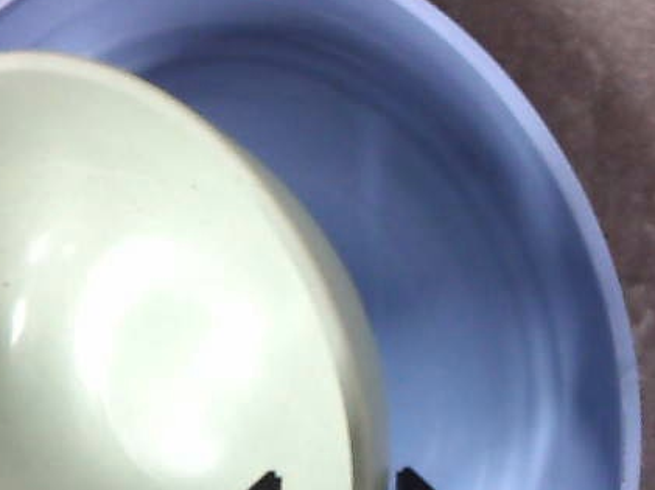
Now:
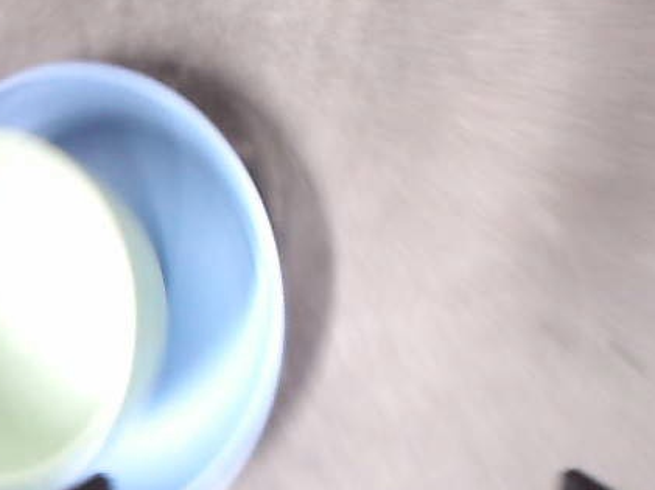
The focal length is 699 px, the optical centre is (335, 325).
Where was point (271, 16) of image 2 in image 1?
out of view
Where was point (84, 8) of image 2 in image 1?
out of view
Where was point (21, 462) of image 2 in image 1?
out of view
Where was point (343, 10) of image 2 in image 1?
out of view
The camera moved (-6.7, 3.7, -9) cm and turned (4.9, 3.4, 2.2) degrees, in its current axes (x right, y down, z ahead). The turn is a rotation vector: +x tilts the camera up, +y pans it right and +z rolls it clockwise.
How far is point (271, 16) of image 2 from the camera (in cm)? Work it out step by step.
In image 1: out of view, so can't triangulate
Depth by eye ~ 27.6 cm
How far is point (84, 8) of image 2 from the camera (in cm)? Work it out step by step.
In image 1: out of view, so can't triangulate
Depth by eye ~ 30.6 cm
